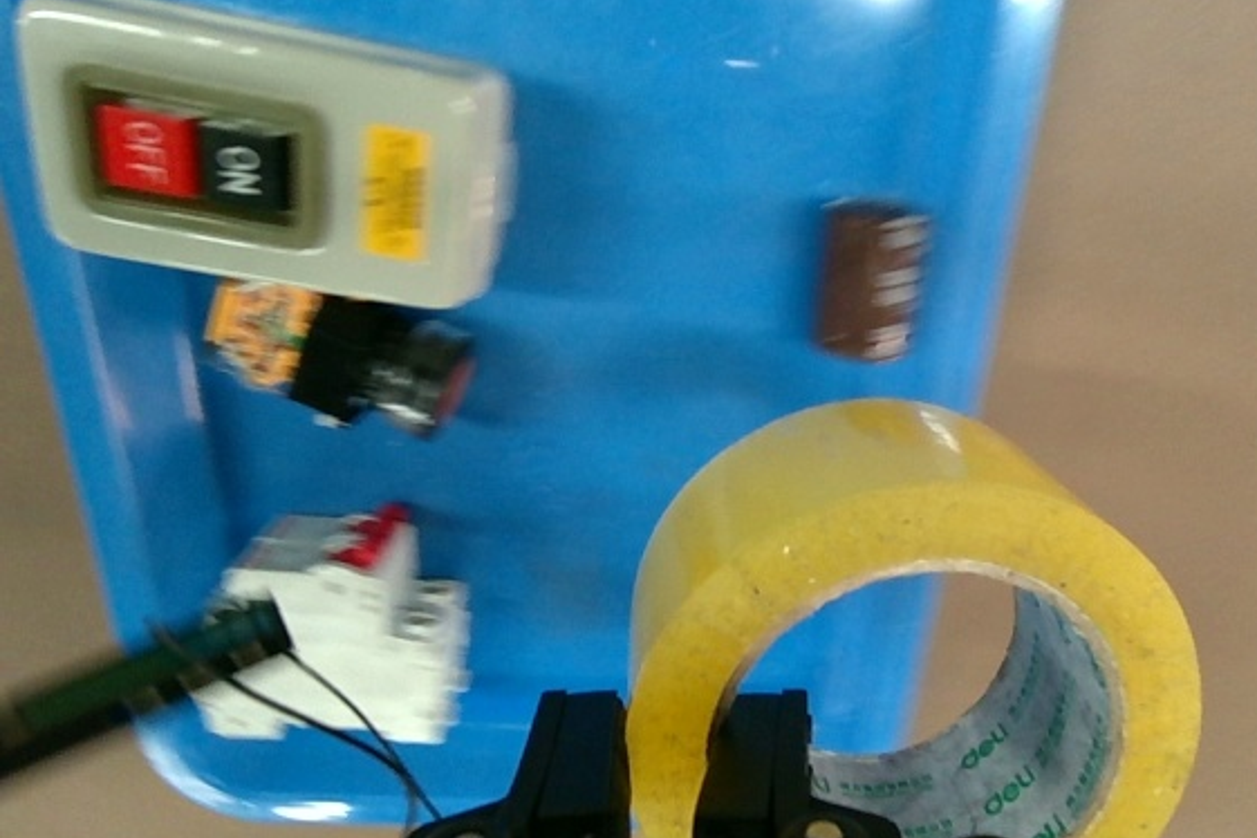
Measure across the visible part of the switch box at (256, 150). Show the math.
True size ~ 5.9 cm
Edges: (235, 275), (278, 25)
Size in the image = sqrt((278 - 235)**2 + (275 - 25)**2) = 254 px
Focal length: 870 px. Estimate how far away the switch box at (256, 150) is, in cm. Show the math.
Distance = focal length * true size / size in the image = 870 * 5.9 / 254 = 20.2 cm
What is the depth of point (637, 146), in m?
0.250
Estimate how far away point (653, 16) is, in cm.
23.5
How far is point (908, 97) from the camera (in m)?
0.246
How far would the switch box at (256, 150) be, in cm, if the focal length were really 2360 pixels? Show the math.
Distance = focal length * true size / size in the image = 2360 * 5.9 / 254 = 54.8 cm
